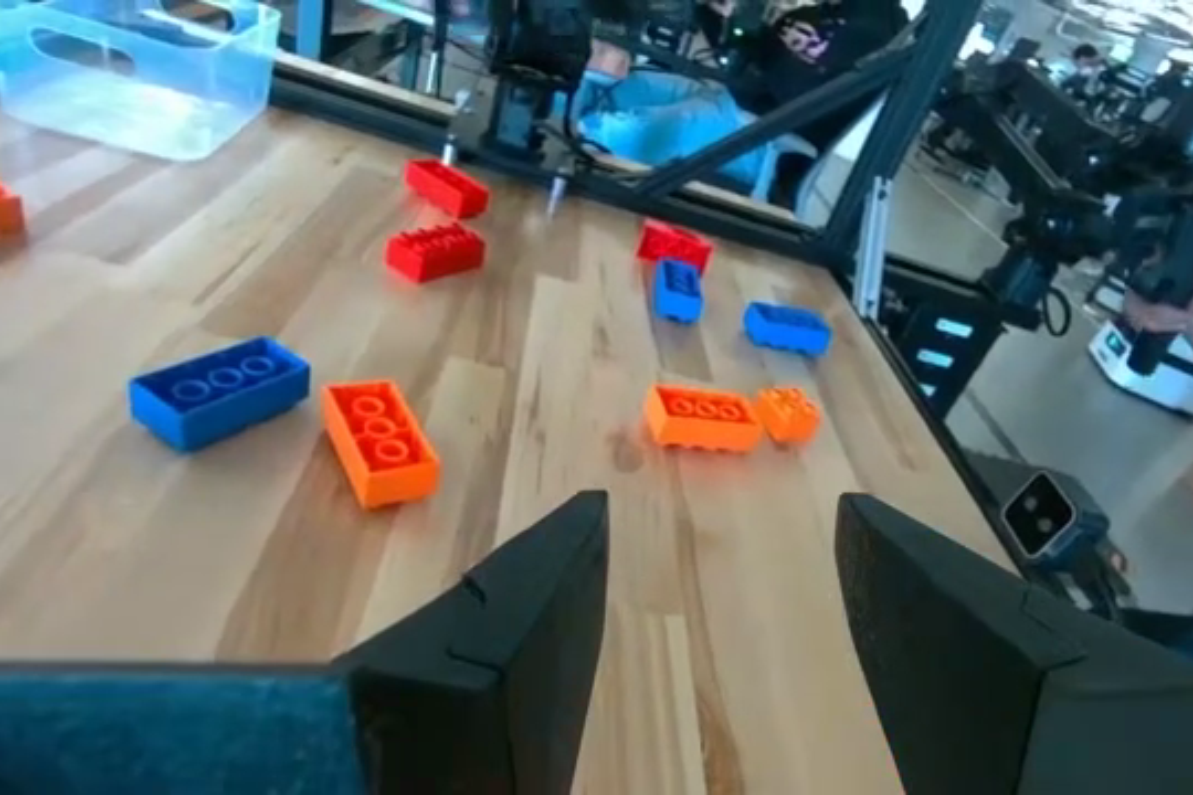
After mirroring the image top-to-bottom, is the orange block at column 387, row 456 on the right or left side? left
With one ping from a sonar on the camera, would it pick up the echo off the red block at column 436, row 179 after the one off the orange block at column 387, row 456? yes
